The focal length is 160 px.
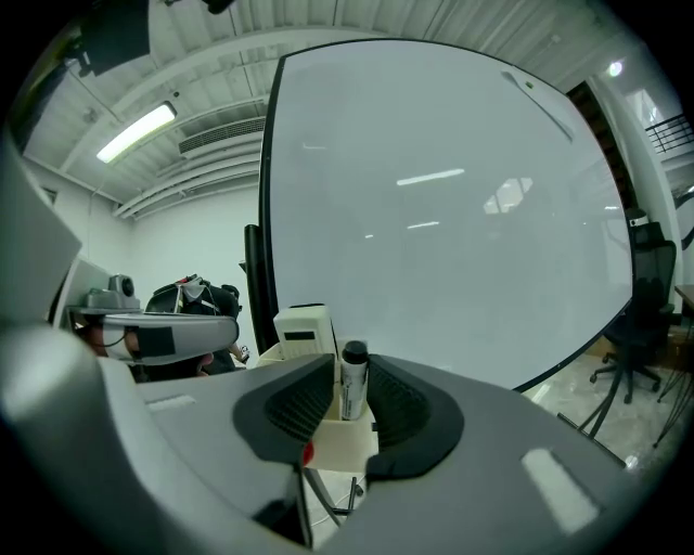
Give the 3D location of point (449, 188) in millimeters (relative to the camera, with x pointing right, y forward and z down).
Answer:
(142, 197, -124)

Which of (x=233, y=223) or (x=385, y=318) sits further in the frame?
(x=233, y=223)

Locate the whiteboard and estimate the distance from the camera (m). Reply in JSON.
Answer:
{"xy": [457, 216], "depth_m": 0.195}

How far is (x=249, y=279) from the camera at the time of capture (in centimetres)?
20.7

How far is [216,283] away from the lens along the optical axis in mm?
1943

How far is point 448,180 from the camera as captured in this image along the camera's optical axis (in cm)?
19.7

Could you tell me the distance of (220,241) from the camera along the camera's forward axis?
1943mm

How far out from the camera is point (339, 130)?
0.210 meters

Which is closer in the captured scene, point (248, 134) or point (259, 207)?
point (259, 207)

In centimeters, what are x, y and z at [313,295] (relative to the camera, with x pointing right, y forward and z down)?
(-4.8, 21.2, 2.7)

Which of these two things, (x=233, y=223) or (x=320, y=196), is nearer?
(x=320, y=196)

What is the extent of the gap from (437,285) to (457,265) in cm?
3.9

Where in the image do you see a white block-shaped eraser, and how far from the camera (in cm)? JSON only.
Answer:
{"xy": [304, 332], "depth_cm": 14.6}

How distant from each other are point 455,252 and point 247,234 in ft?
0.947

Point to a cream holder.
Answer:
(341,440)

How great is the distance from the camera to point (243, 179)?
1.882 meters

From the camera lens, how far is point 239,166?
62.59 inches

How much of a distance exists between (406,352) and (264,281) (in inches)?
8.84

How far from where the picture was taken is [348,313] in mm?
214

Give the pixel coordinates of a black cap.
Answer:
(355, 351)

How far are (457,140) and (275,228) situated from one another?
12.53 inches
